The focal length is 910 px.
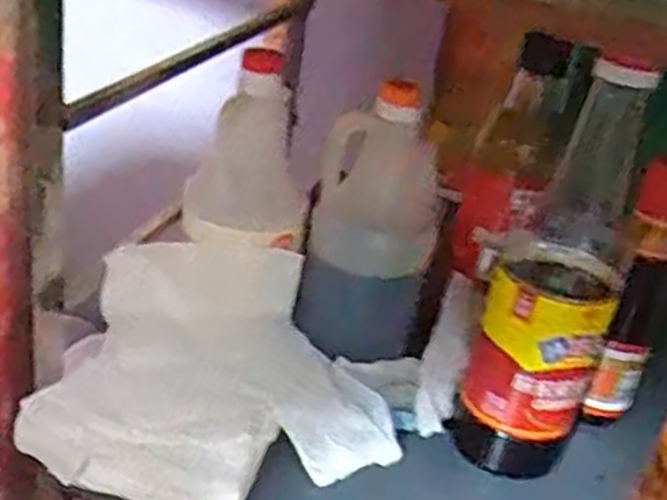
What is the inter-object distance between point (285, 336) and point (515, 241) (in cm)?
17.0

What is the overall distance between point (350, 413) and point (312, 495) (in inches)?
2.54

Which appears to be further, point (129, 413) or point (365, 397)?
point (365, 397)

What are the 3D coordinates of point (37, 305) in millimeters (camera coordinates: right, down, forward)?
(-171, 32, 521)

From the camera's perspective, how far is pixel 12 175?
51.2cm

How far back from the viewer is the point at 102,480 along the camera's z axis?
0.512 meters

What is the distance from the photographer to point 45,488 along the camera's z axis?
572mm

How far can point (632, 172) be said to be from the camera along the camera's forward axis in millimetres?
585

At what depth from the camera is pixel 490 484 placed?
583 mm

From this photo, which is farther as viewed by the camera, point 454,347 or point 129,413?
point 454,347

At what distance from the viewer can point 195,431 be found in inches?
20.28

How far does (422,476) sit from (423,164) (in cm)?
20.6

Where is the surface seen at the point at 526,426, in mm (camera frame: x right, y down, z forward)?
(122, 111, 569)

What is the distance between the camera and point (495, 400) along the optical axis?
57.2cm

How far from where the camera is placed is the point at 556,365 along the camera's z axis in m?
0.546

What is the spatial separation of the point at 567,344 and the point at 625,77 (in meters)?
0.154

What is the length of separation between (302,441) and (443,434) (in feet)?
0.328

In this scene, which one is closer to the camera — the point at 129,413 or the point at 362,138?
the point at 129,413

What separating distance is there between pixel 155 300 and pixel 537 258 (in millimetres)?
254

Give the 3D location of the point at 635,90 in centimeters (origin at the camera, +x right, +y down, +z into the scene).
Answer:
(16.2, -8.5, 50.2)

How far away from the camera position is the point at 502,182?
24.81 inches
